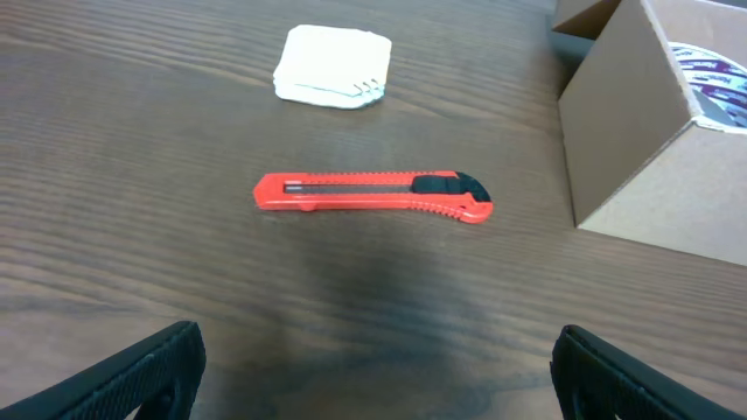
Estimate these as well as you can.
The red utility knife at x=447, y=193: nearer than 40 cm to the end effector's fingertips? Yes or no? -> yes
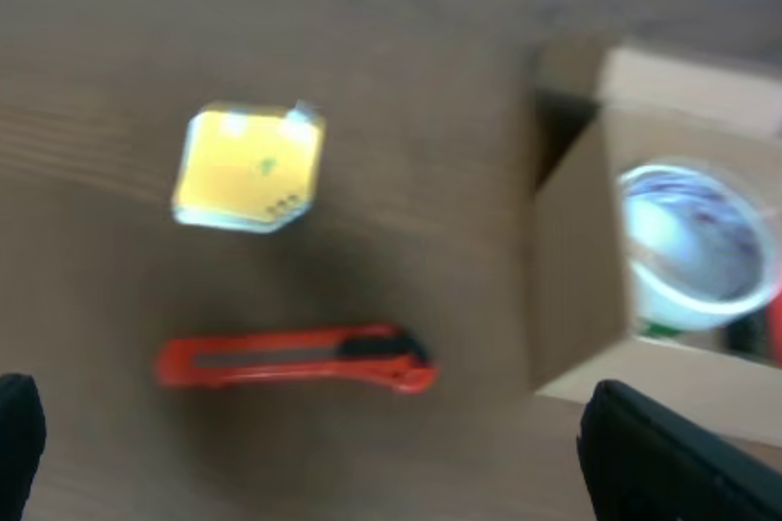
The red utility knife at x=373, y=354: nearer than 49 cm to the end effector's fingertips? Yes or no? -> yes
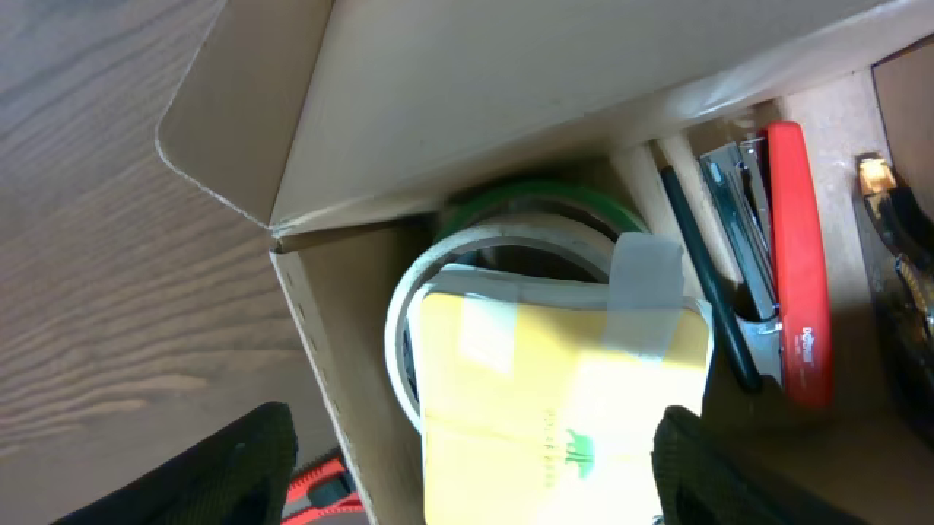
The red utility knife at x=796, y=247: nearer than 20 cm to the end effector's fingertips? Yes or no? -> yes
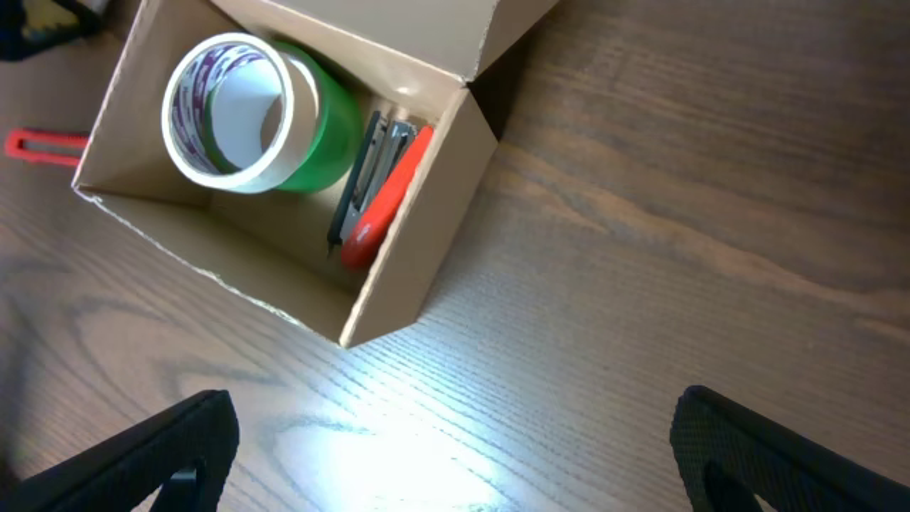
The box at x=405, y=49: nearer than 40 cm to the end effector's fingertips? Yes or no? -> yes
